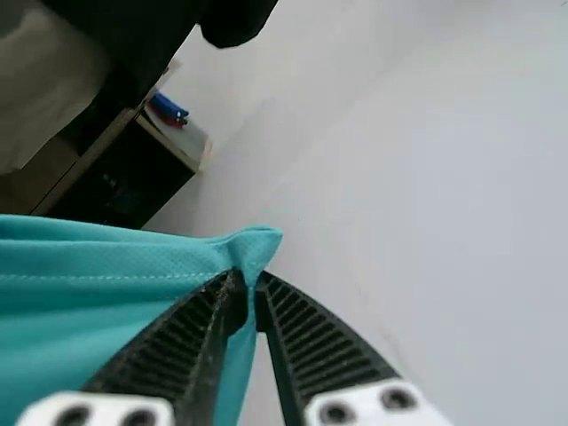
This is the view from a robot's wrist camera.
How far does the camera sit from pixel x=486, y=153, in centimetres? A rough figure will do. 65 centimetres.
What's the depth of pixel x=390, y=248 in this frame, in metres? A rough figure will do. 0.69 metres.
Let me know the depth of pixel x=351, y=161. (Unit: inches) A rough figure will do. 33 inches.
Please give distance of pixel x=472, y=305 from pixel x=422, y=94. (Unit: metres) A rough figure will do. 0.44 metres.
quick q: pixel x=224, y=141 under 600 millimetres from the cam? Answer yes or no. No.
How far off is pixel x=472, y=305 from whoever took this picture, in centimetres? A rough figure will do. 55 centimetres.
